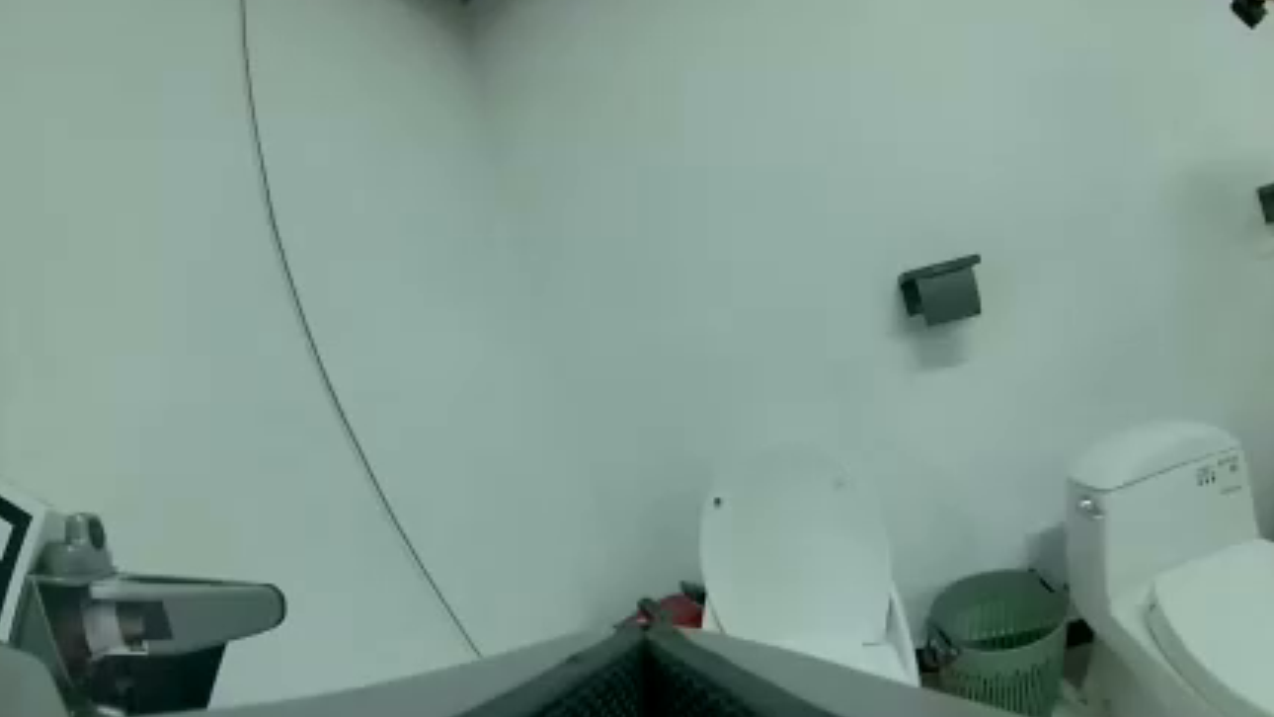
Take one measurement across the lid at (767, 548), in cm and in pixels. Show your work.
True size ≈ 37.7 cm
Endpoints: (700, 548), (887, 548)
Apparent size = 887 - 700 = 187 px
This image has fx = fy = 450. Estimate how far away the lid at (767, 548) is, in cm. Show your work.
Depth = focal length × true size / apparent size = 450 × 37.7 / 187 = 90.7 cm
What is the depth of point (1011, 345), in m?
0.91
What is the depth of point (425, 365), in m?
1.01
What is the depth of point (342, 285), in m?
0.84
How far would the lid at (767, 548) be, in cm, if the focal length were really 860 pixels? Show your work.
Depth = focal length × true size / apparent size = 860 × 37.7 / 187 = 173.4 cm
